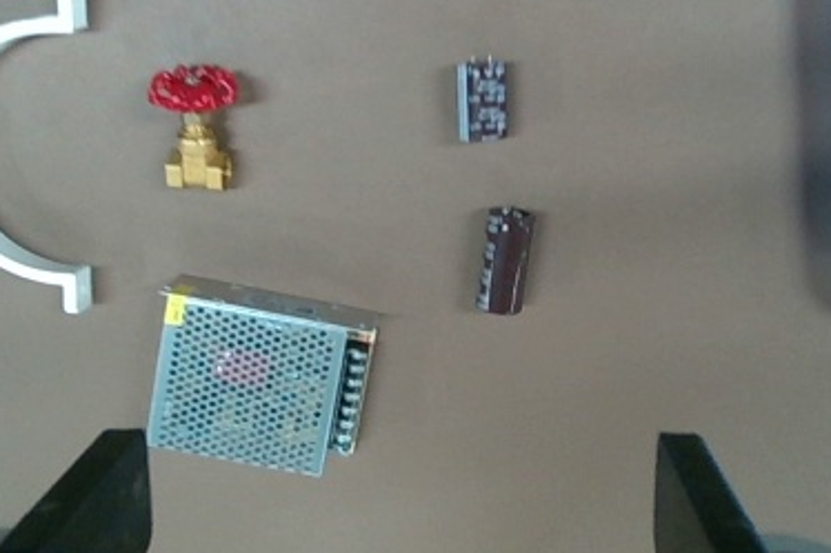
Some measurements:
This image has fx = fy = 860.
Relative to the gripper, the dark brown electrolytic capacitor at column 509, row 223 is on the right.
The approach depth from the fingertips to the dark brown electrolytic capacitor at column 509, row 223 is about 0.356 meters.
